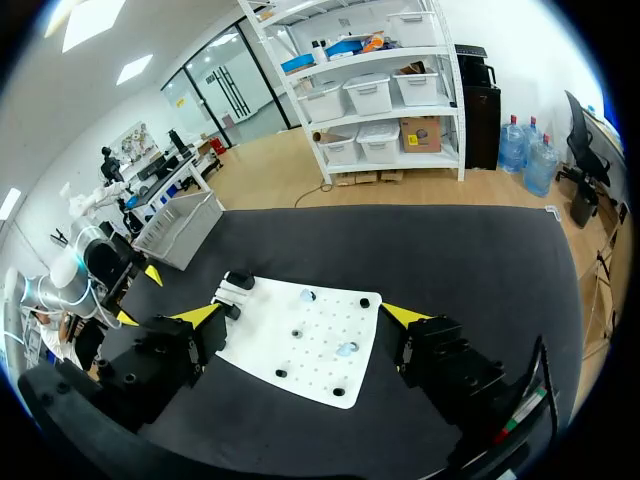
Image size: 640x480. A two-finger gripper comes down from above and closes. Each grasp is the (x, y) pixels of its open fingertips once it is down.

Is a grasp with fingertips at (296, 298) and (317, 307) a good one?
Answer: No

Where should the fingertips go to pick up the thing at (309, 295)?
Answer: [[299, 290], [320, 299]]

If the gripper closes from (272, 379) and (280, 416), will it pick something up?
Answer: No

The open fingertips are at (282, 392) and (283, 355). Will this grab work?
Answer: Yes

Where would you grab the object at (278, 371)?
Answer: [[282, 385], [284, 363]]

